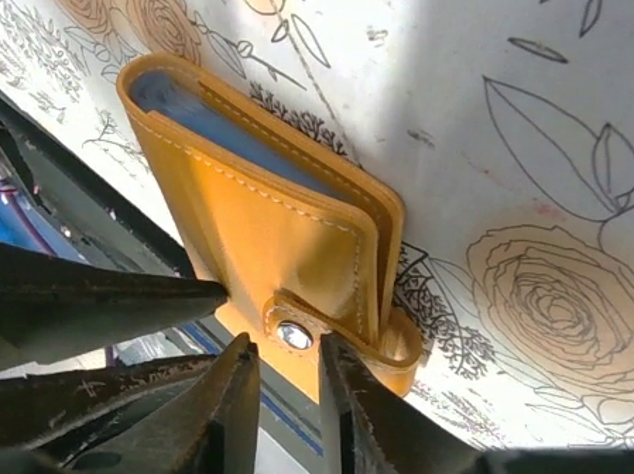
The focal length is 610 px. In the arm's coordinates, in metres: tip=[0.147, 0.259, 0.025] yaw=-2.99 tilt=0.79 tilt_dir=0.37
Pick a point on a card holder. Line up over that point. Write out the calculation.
Card holder: pixel (288, 220)
Where the gripper would land: (301, 329)
Error right in the image: about -0.009 m
Error up in the image: about 0.033 m
Image right, in the arm's axes = (cos(yaw), sin(yaw)) = (cos(-2.99), sin(-2.99)) = (-0.989, -0.151)
Image up, in the arm's axes = (-sin(yaw), cos(yaw)) = (0.151, -0.989)
Move = error right * image right + error up * image up = -0.009 * (-0.989, -0.151) + 0.033 * (0.151, -0.989) = (0.014, -0.031) m
Goal = tip + move = (0.147, 0.259) + (0.014, -0.031) = (0.161, 0.228) m
Distance to move = sqrt(0.014^2 + (-0.031)^2) = 0.034 m
Lined up before moving (within 0.02 m)? 0.034 >= 0.02, so no
